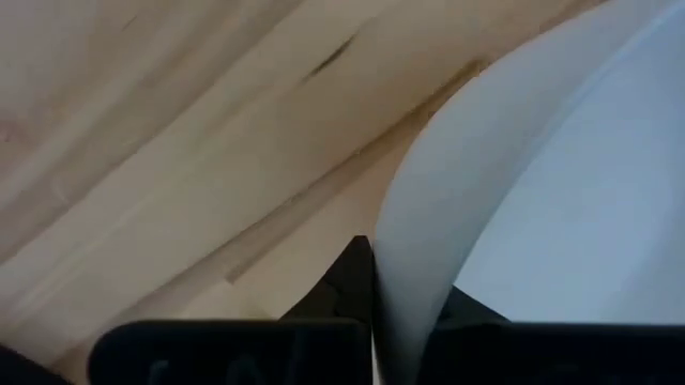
From the viewpoint of this photo, the spot at pixel (133, 90) is 133 millimeters away.
Along the camera's viewing axis, the spot at pixel (127, 218) is 151 millimeters out.
The spot at pixel (155, 311) and the spot at pixel (362, 211) are 113 millimeters apart.
The spot at pixel (362, 211) is at a depth of 163 millimeters.
From the viewpoint of this photo, the spot at pixel (125, 245) is 155 millimeters away.
Judging by eye, the spot at pixel (279, 229) is 161 millimeters from the camera.
Seen from the camera, the spot at pixel (155, 311) lies at a depth of 169 millimeters.
As the crow flies, the spot at pixel (127, 218) to the spot at pixel (125, 245) is 14 millimeters.
